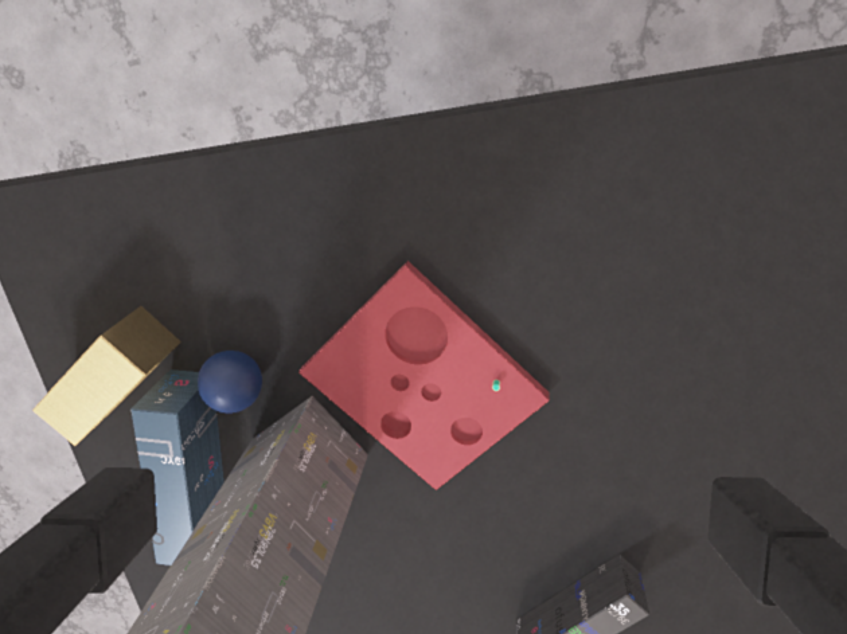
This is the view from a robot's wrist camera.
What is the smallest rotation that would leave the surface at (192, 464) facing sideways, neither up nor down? 0 degrees
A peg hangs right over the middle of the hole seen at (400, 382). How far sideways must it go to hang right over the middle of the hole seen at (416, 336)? 0.035 m
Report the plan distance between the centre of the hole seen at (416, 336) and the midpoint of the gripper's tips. 0.102 m
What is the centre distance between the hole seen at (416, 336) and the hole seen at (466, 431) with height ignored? 0.073 m
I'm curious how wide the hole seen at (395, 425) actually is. 0.021 m
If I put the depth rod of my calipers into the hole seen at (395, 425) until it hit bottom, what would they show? 0.009 m
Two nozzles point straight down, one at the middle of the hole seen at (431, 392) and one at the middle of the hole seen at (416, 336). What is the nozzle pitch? 0.040 m
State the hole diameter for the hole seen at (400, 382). 0.012 m
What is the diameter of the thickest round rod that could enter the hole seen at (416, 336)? 0.039 m
